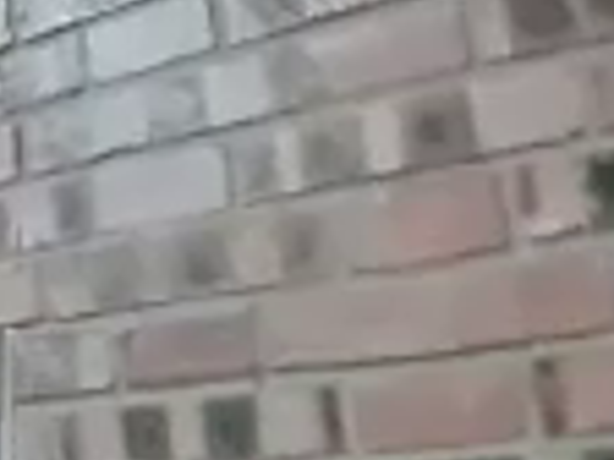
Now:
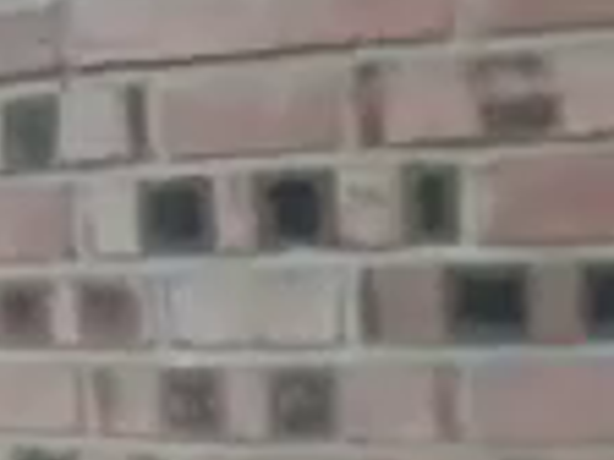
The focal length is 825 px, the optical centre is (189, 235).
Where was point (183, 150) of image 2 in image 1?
[377, 444]
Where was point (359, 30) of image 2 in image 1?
[534, 327]
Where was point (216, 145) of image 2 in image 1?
[407, 438]
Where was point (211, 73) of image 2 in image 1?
[398, 373]
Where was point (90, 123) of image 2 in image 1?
[287, 420]
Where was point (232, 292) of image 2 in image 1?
out of view
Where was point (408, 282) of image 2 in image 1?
out of view
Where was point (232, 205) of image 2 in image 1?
out of view
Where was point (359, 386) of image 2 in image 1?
out of view
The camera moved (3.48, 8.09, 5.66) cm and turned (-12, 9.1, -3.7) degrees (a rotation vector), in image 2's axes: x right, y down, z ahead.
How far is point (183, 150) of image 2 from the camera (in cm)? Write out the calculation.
Same point in image 1: (377, 444)
Lens distortion: too large to triangulate
Estimated depth ≈ 49.8 cm
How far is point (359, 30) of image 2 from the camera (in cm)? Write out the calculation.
Same point in image 1: (534, 327)
Lens distortion: too large to triangulate
Estimated depth ≈ 46.0 cm
